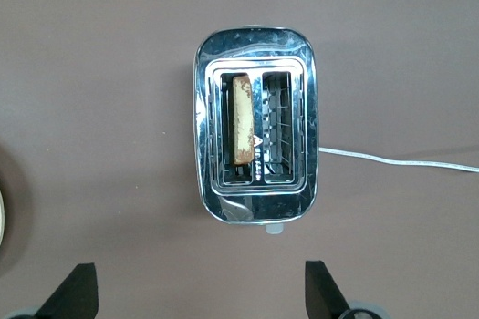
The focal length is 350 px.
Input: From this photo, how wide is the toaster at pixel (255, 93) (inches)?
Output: 6.1
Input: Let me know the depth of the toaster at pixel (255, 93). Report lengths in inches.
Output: 17.3
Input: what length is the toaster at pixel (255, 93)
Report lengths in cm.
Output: 24.6
